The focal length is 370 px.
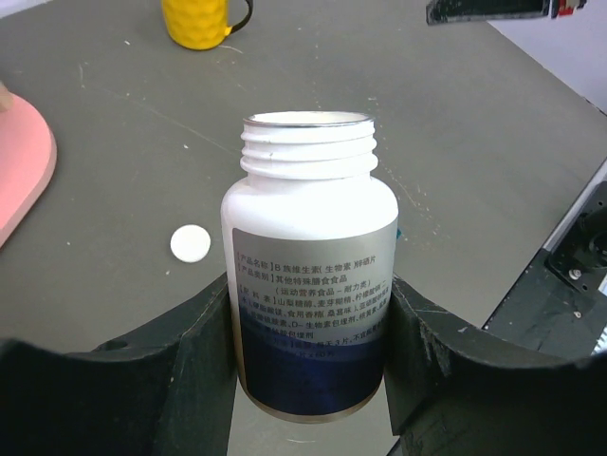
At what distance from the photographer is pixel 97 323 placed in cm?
36.0

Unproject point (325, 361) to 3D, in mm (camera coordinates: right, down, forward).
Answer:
(5, 35, 99)

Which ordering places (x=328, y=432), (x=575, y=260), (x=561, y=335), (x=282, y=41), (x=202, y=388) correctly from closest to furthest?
(x=202, y=388) → (x=328, y=432) → (x=561, y=335) → (x=575, y=260) → (x=282, y=41)

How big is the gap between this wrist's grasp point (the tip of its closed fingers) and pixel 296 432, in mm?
272

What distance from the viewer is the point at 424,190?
19.55 inches

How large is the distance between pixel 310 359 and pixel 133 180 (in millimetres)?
395

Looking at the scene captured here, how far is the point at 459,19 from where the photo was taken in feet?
0.86

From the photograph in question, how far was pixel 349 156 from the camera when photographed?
89mm

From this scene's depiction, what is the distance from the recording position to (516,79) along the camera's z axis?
626 mm

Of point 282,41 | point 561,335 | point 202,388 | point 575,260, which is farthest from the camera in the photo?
point 282,41

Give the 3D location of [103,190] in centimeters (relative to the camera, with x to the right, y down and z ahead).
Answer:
(-23.0, -4.3, 41.4)

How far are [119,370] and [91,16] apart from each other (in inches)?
24.45

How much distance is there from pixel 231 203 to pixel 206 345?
3.5cm

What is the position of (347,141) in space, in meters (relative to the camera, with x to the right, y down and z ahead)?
(0.009, -0.021, 0.088)

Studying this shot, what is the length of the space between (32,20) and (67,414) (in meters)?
0.63

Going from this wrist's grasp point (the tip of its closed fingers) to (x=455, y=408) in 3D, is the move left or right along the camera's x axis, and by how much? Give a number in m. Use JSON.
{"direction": "right", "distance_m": 0.026}

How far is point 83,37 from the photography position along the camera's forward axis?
1.614 feet

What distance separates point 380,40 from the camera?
60.0 centimetres

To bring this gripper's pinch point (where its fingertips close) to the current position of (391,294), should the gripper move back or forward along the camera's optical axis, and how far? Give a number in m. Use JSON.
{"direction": "back", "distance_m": 0.034}

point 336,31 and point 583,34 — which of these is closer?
point 336,31

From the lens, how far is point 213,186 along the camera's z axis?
0.44 m

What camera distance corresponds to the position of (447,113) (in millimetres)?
561

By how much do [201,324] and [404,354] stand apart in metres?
0.06

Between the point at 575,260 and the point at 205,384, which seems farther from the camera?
the point at 575,260

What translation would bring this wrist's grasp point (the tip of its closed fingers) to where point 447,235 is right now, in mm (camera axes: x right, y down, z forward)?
(178, -11, 326)

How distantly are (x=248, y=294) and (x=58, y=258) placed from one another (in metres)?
0.37

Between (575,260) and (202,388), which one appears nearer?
(202,388)
